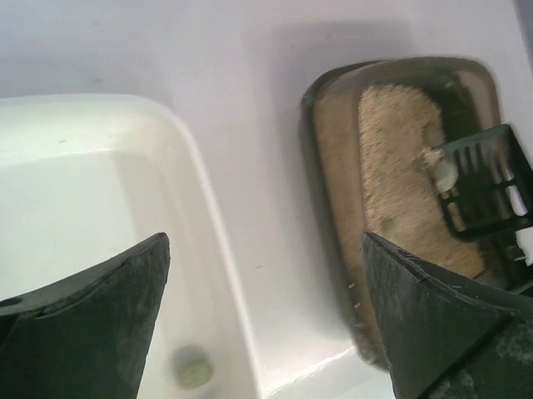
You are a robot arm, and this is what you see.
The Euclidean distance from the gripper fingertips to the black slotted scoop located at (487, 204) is 33.9 cm.
